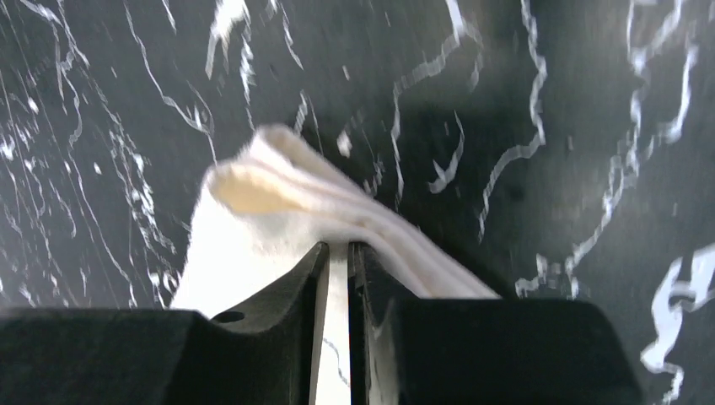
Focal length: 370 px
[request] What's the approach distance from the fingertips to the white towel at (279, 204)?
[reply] 1.4 cm
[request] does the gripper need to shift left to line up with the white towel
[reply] yes
